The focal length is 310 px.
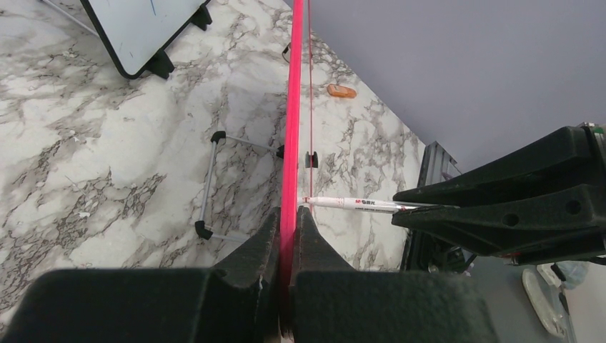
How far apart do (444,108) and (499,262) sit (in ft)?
1.322

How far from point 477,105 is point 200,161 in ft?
2.194

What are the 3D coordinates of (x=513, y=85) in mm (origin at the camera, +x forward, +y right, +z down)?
(690, 467, -203)

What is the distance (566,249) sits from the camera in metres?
0.192

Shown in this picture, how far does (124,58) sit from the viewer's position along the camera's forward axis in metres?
0.358

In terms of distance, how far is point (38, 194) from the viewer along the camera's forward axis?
0.286 meters

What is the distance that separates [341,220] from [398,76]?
453 mm

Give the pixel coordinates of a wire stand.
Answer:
(209, 183)

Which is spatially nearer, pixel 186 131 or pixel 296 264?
pixel 296 264

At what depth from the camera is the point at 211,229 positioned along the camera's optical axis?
1.211 feet

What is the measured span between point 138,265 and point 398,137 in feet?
2.036

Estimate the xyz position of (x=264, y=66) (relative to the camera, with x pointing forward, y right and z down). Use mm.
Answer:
(574, -77, -202)

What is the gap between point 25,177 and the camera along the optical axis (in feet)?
0.938

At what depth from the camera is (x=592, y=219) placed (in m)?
0.159

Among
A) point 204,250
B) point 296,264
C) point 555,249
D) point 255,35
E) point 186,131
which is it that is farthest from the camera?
point 255,35

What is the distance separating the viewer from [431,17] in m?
0.670

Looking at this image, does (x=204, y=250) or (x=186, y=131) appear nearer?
(x=204, y=250)

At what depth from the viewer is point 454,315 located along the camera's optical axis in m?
0.031
